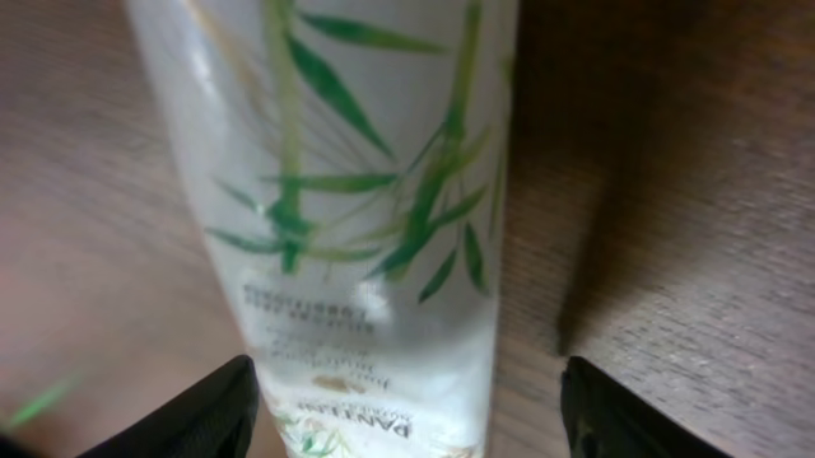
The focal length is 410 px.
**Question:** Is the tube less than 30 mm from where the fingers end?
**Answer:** nope

